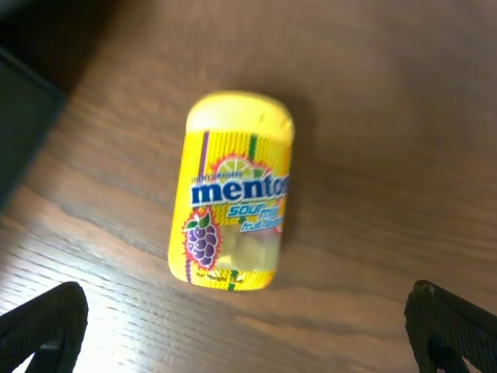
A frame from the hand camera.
The forward distance from the fingertips along the approach axis to the yellow canister located at (225, 245) is 6 cm.
